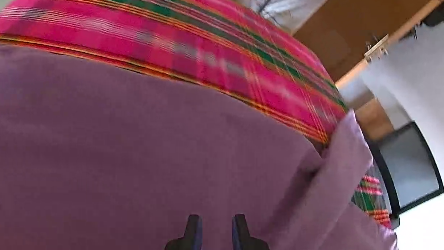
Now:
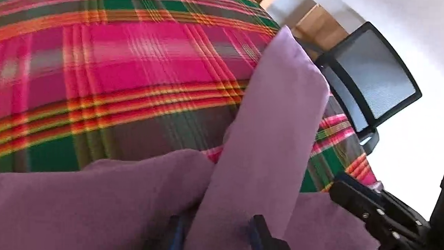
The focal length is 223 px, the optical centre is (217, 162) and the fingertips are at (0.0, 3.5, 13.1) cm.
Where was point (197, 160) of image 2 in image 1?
[314, 156]
